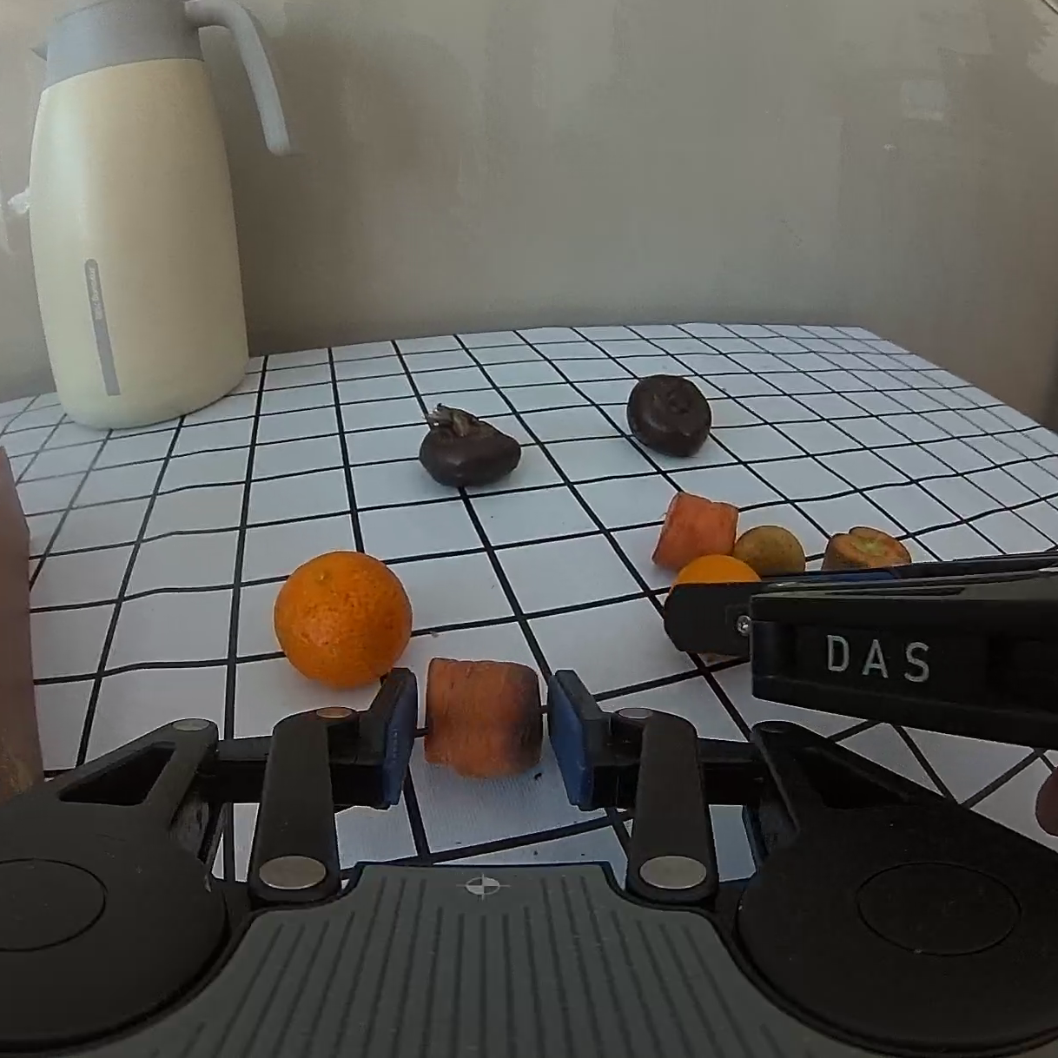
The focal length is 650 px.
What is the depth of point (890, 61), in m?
0.441
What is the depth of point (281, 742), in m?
0.089
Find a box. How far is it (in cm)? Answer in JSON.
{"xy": [3, 624], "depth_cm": 15.8}
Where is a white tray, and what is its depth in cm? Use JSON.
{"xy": [4, 572], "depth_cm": 17.9}
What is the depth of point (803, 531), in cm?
25.6
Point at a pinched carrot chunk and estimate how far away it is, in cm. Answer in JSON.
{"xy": [482, 716], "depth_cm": 13.4}
